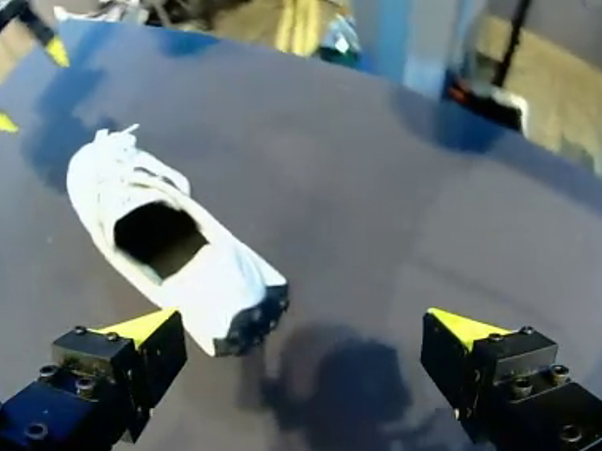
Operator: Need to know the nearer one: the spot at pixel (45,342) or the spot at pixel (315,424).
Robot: the spot at pixel (315,424)
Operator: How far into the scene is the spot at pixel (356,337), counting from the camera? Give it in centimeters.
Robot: about 26.4 cm
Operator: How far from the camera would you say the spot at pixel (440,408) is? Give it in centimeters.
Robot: about 22.7 cm
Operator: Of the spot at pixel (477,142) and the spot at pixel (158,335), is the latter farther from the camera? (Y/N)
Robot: N
